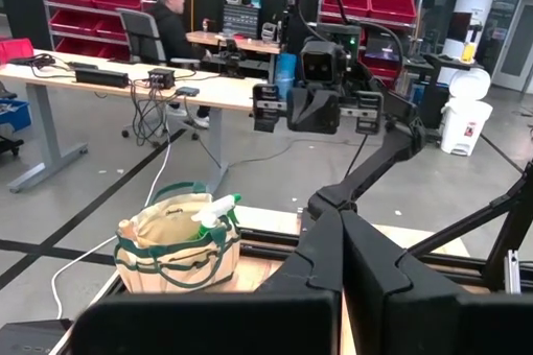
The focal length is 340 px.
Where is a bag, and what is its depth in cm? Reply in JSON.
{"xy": [168, 261], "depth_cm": 53.0}
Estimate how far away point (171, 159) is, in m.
2.91
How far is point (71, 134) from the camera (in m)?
3.08
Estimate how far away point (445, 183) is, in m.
3.19
